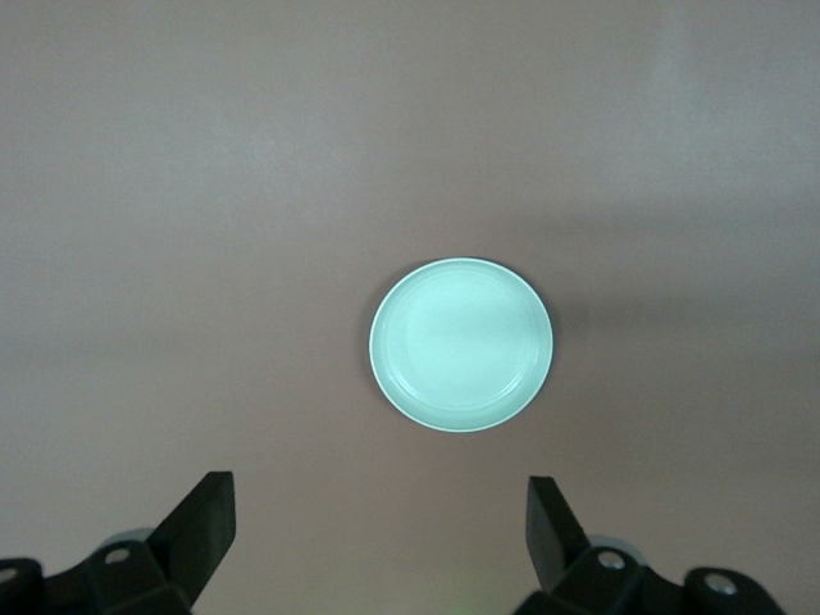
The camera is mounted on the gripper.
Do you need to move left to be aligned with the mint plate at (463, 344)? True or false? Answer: False
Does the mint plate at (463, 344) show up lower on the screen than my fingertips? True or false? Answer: False
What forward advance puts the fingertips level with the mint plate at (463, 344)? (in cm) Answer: 40.2 cm
